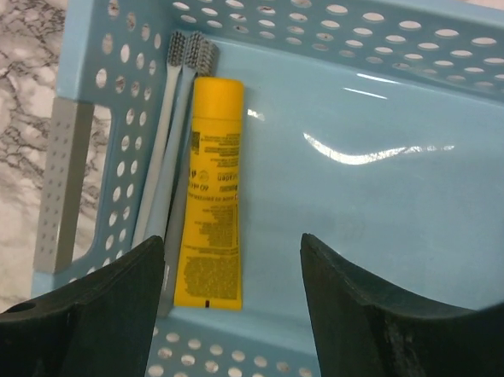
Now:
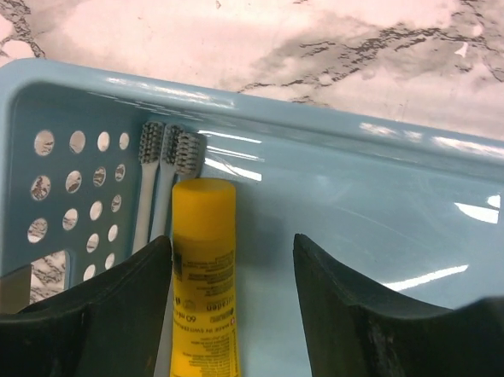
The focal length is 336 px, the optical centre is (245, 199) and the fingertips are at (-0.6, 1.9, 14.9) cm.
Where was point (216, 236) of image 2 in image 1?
[227, 116]
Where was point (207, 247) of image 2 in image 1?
[220, 125]
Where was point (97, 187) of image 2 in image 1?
[138, 68]
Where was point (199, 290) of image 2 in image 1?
[212, 161]
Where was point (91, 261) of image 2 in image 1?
[128, 134]
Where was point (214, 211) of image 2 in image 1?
[228, 94]
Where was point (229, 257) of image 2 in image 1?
[237, 137]
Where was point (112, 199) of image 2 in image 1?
[145, 87]
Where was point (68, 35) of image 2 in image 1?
out of view
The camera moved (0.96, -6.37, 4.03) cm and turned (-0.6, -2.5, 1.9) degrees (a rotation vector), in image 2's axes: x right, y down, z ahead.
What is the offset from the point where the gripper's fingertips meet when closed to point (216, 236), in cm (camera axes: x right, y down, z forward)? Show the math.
Same point in image 1: (227, 116)
Lens distortion: small
With the camera's turn undone = (227, 116) rotated by (0.6, 2.5, -1.9) degrees = (239, 113)
Disparity in y = 113 - 236 = -123 px
Pixels from centre = 113 - 199 = -86 px
Depth = (focal length * move down - pixels from centre * move ahead) / disparity = (336 * (-6.37) - (-86) * 4.03) / (-123) = (-2140.32 - (-346.58)) / (-123) = -1793.74 / (-123) = 14.6 cm
Right of the camera = (x - centre x) * depth / focal length = (216 - 245) * 14.6 / 336 = -1.3 cm
Down from the camera = (y - centre y) * depth / focal length = (236 - 199) * 14.6 / 336 = 1.6 cm
From the fingertips = (right, down, depth) - fingertips = (-1.3, 1.6, 14.6) - (-0.6, 1.9, 14.9) = (-0.7, -0.3, -0.3) cm
Between the fingers? yes
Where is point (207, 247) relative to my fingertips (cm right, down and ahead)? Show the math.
Same point in image 1: (220, 125)
Lens distortion: small
With the camera's turn undone = (220, 125) rotated by (0.6, 2.5, -1.9) degrees = (232, 122)
Disparity in y = 122 - 247 = -125 px
Pixels from centre = 122 - 199 = -77 px
Depth = (focal length * move down - pixels from centre * move ahead) / disparity = (336 * (-6.37) - (-77) * 4.03) / (-125) = (-2140.32 - (-310.31)) / (-125) = -1830.01 / (-125) = 14.6 cm
Right of the camera = (x - centre x) * depth / focal length = (207 - 245) * 14.6 / 336 = -1.7 cm
Down from the camera = (y - centre y) * depth / focal length = (247 - 199) * 14.6 / 336 = 2.1 cm
From the fingertips = (right, down, depth) - fingertips = (-1.7, 2.1, 14.6) - (-0.6, 1.9, 14.9) = (-1.1, 0.2, -0.3) cm
Between the fingers? yes
